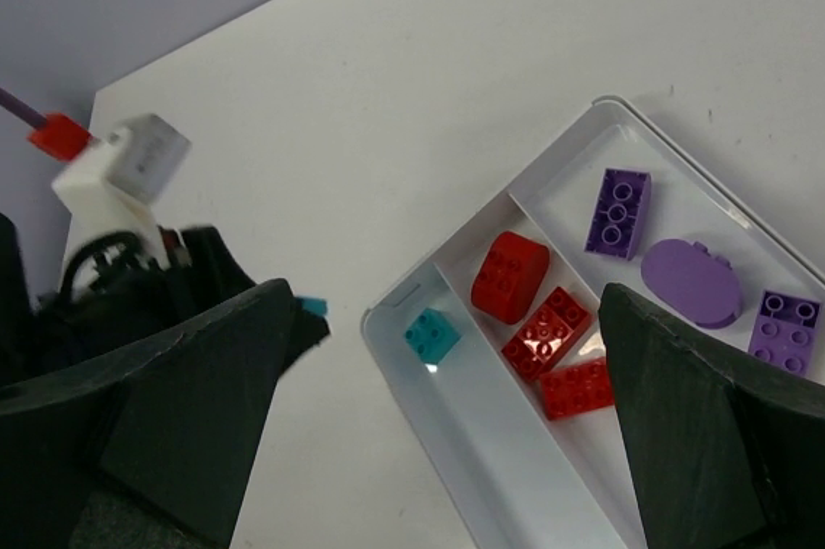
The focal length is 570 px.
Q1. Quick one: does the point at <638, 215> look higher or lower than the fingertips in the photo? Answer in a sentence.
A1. In the photo, the point at <638, 215> appears higher than the fingertips.

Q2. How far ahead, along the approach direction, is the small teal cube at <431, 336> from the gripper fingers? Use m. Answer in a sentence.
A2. For the fingertips to be even with the small teal cube at <431, 336>, the arm must advance 0.135 m.

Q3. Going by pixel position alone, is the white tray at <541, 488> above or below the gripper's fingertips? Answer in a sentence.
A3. In the photo, the white tray at <541, 488> is below the gripper's fingertips.

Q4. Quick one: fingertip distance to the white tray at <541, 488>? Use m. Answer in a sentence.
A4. The straight-line distance between the gripper tips and the white tray at <541, 488> is 0.292 m.

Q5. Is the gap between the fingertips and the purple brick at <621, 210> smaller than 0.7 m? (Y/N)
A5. Y.

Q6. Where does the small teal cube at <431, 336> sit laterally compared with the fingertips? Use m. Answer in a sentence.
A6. For the fingers to line up with the small teal cube at <431, 336>, the hand should shift 0.021 m to the left.

